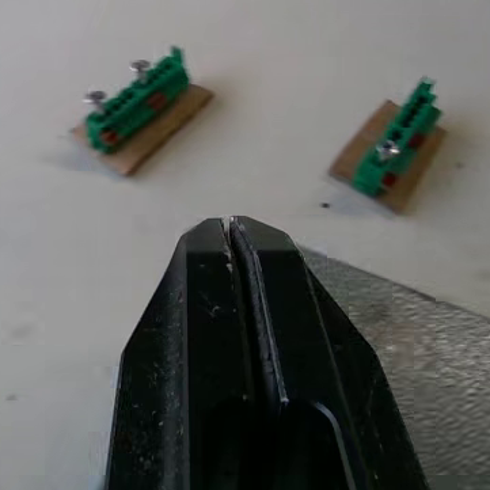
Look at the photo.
### Please compute the straight-line distance between the small green terminal block near (x=387, y=159) and the small silver screw near (x=95, y=98). Answer in cm.
~9.8 cm.

### Depth to the small green terminal block near (x=387, y=159), please. Answer in cm.
~17.4 cm.

### Quick one: is the small green terminal block near (x=387, y=159) under 3 cm wide? (yes/no)
Yes.

